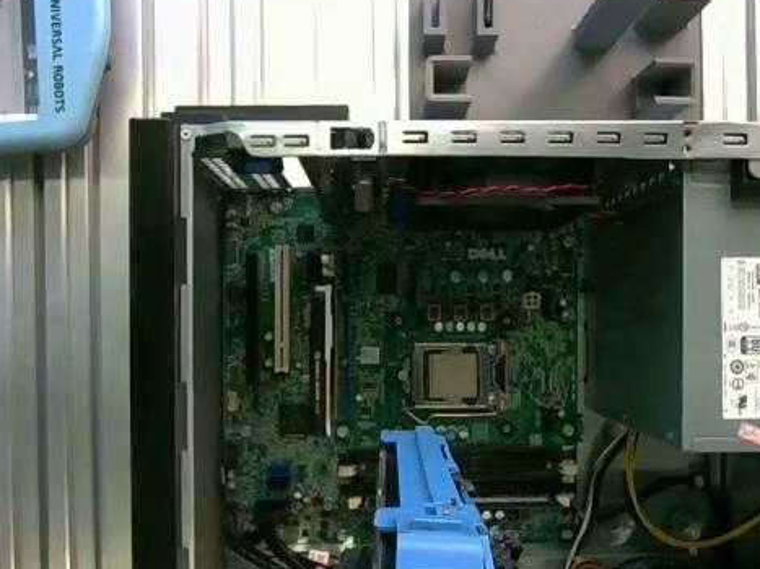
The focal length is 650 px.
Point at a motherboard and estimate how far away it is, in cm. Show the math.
Position in the image: (368, 324)
Edge pixels: (227, 368), (576, 368)
Size in the image = 576 - 227 = 349 px
Actual size ~ 24.2 cm
Distance = focal length * actual size / size in the image = 650 * 24.2 / 349 = 45.1 cm
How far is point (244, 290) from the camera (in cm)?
44.1
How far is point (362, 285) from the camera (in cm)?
44.4
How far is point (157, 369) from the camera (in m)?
0.288
